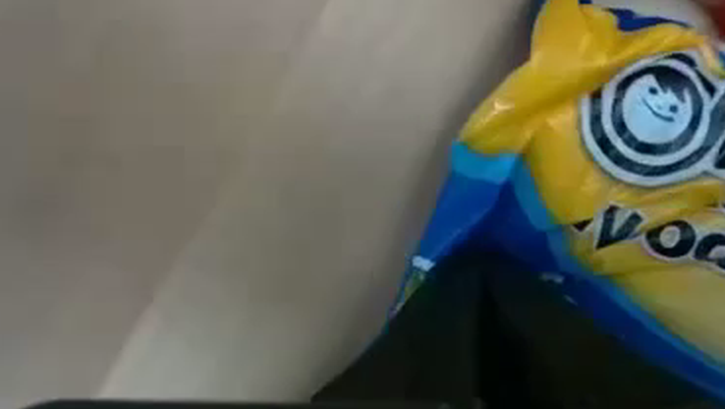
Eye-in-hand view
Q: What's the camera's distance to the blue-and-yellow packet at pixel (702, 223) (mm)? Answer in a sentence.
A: The estimated depth of the blue-and-yellow packet at pixel (702, 223) from the camera is 98 millimeters.
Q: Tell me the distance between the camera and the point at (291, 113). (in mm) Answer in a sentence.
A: From the lens, the point at (291, 113) is about 93 millimeters away.
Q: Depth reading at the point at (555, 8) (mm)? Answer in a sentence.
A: The image puts the point at (555, 8) at a depth of 100 millimeters.
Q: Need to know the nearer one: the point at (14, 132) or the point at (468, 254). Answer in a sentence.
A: Of the point at (14, 132) and the point at (468, 254), the one in front from the camera's view is the point at (14, 132).
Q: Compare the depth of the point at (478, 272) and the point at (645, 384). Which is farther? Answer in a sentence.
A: When the point at (478, 272) and the point at (645, 384) are compared by camera distance, the farther is the point at (478, 272).
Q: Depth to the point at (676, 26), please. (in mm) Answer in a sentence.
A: The distance between the lens and the point at (676, 26) is 100 millimeters.
